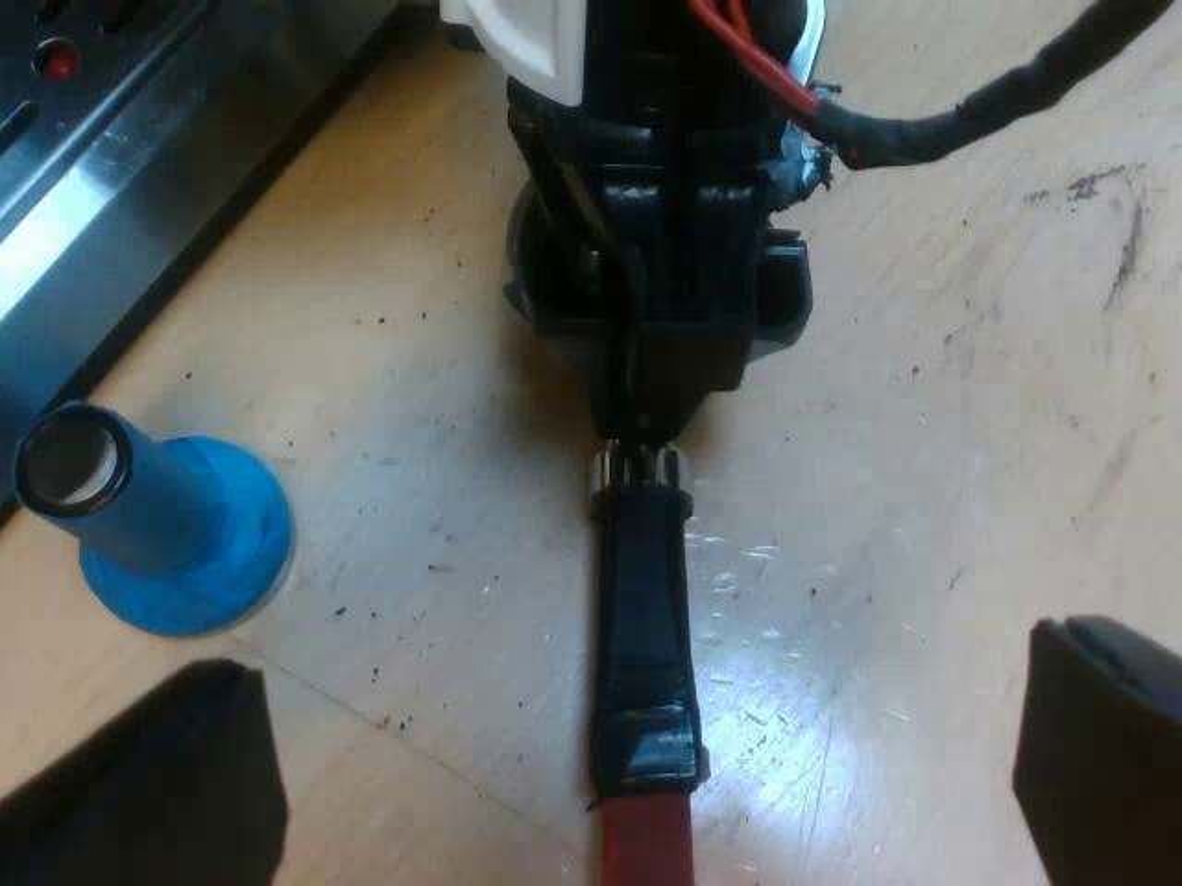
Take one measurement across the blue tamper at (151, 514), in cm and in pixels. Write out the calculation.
True size ≈ 4.5 cm
Edges: (123, 618), (173, 438)
Size in pixels = √((173 − 123)² + (618 − 438)²) = 187 px
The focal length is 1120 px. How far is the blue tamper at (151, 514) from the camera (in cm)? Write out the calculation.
Depth = focal length × true size / size in pixels = 1120 × 4.5 / 187 = 27.0 cm
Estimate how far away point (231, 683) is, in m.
0.109
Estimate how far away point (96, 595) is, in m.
0.273
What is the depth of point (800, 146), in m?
0.213
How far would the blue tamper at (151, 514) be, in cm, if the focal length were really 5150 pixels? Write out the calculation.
Depth = focal length × true size / size in pixels = 5150 × 4.5 / 187 = 123.9 cm
